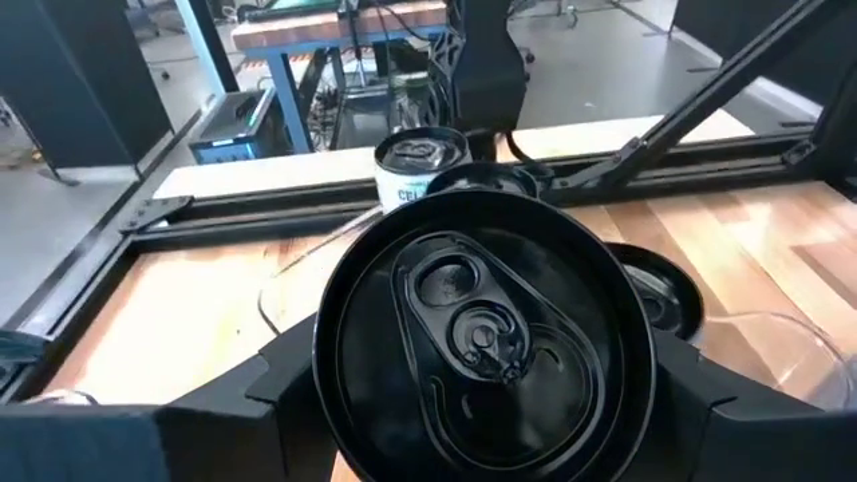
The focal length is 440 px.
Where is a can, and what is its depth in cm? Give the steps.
Position in the image: (421, 151)
Edge pixels: (377, 179), (465, 138)
Size in pixels = sqrt((465 - 377)^2 + (179 - 138)^2) = 97 px
Physical size: about 6.2 cm
Depth = focal length * physical size / size in pixels = 440 * 6.2 / 97 = 28.1 cm
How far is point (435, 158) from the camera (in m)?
0.259
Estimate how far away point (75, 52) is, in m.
2.127
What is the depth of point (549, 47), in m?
3.445
